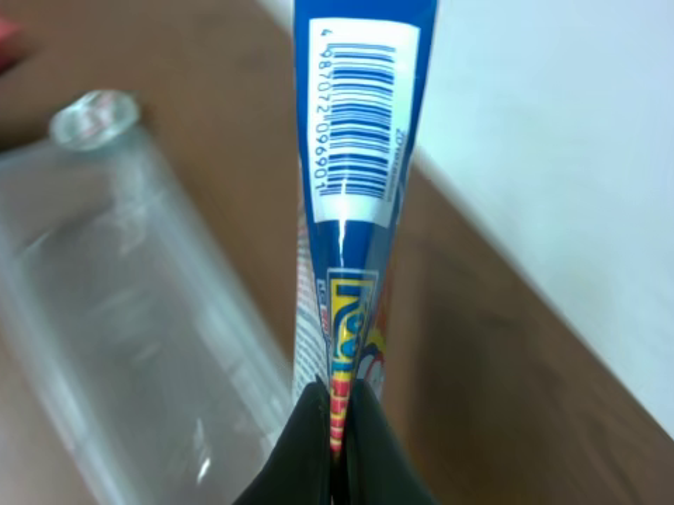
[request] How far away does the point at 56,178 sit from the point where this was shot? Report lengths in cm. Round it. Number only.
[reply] 44
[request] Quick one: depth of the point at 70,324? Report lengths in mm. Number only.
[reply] 392
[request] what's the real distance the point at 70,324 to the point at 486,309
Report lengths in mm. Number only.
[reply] 428
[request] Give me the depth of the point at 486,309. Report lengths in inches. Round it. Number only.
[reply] 21
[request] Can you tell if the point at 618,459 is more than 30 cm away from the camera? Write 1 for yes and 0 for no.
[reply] 1
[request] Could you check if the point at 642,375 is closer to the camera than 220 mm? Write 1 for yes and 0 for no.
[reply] 0
